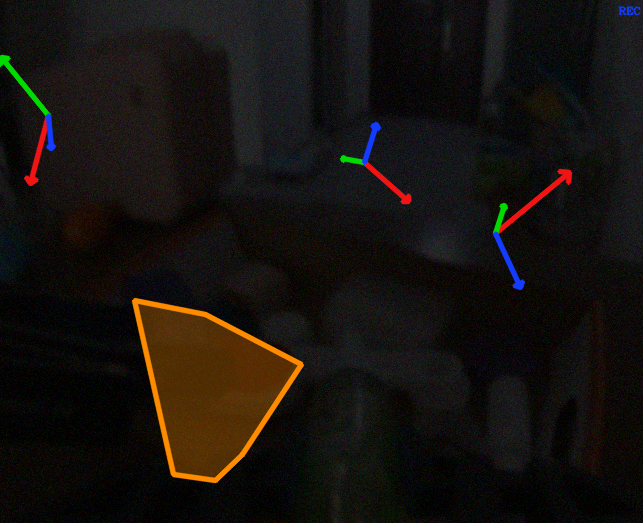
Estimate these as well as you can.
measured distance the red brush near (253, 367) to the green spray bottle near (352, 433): 17.8 cm
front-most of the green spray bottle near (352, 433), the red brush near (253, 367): the green spray bottle
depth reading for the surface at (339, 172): 313.2 cm
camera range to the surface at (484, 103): 393.1 cm
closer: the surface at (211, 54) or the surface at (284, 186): the surface at (211, 54)
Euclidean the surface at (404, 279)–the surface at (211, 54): 38.1 cm
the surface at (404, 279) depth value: 34.2 cm
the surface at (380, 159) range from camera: 338.5 cm
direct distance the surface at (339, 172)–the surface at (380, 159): 44.5 cm
